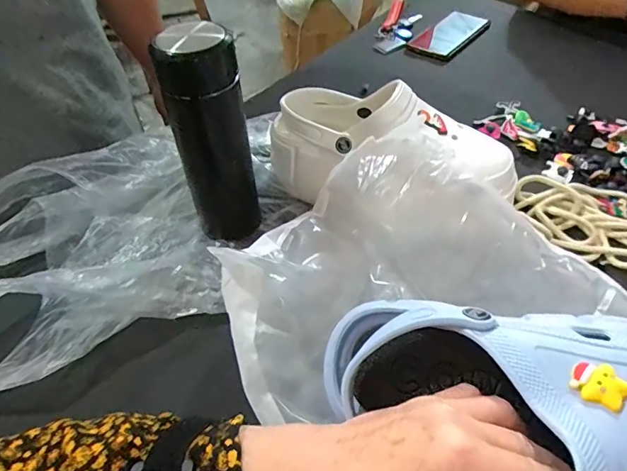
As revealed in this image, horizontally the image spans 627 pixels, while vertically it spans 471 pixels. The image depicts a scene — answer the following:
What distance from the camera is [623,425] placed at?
0.724ft

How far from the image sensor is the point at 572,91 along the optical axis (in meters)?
0.643

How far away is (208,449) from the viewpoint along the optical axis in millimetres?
231

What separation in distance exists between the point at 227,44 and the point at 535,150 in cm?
38.3

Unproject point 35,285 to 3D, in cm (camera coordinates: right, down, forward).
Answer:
(-22.4, 4.0, 36.8)

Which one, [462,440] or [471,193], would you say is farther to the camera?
[471,193]

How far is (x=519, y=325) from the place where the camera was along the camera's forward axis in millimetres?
268

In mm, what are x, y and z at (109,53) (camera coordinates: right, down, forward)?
(-265, -236, 596)

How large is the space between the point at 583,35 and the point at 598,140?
0.306 meters

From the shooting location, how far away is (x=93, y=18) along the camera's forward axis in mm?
550

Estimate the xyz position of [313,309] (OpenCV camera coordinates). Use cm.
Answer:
(0.0, 6.2, 38.3)

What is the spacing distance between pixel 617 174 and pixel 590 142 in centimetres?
6.3

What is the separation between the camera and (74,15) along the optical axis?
0.516 m

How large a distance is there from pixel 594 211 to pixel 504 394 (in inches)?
11.01

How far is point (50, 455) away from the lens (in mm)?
250

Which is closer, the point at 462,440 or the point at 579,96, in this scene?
the point at 462,440

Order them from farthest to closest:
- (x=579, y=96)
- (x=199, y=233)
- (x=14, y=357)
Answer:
(x=579, y=96) > (x=199, y=233) > (x=14, y=357)

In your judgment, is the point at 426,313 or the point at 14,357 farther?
the point at 14,357

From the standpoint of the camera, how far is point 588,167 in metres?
0.512

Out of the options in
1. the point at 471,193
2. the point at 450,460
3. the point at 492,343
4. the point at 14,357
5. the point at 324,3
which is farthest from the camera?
the point at 324,3

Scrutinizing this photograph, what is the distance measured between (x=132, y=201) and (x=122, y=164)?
0.040 metres

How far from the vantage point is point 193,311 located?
39.7 cm

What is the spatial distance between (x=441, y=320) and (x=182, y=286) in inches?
9.05
